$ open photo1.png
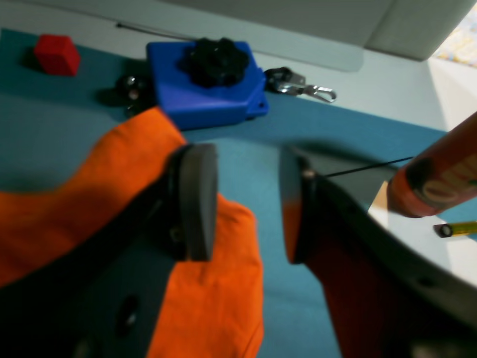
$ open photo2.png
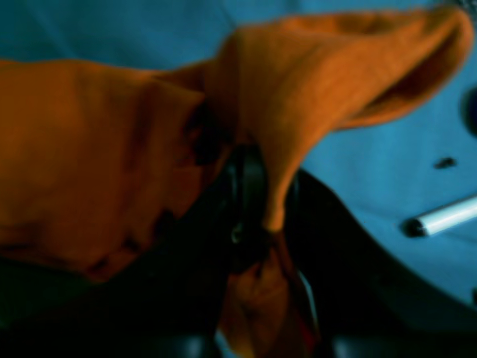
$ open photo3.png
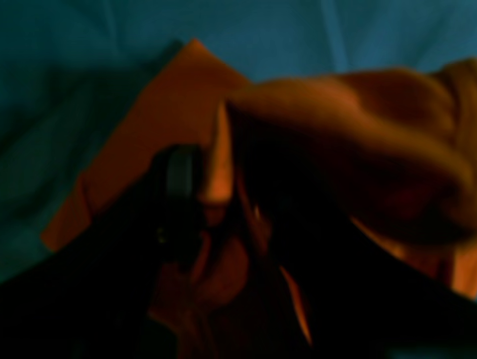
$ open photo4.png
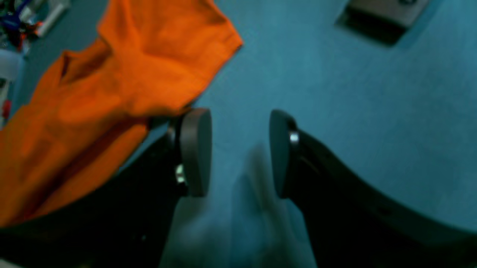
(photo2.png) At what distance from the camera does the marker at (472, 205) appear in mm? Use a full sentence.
The marker at (472, 205) sits 227mm from the camera.
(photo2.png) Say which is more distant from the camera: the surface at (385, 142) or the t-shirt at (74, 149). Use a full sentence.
Of the surface at (385, 142) and the t-shirt at (74, 149), the more distant from the viewpoint is the surface at (385, 142).
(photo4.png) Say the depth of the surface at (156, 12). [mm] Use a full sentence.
Looking through the camera, the surface at (156, 12) is about 207mm away.
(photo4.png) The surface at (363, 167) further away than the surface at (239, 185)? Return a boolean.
false
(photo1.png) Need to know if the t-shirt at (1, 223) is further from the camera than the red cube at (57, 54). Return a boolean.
false
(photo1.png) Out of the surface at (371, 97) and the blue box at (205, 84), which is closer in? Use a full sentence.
Of the surface at (371, 97) and the blue box at (205, 84), the shallower in depth is the blue box at (205, 84).
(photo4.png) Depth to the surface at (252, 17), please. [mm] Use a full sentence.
Along the camera's viewing axis, the surface at (252, 17) is 177mm out.
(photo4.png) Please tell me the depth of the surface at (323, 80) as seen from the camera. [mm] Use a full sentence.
The z-distance from the camera to the surface at (323, 80) is 140mm.
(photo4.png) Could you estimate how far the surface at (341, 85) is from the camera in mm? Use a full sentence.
The camera sees the surface at (341, 85) at a depth of 134mm.
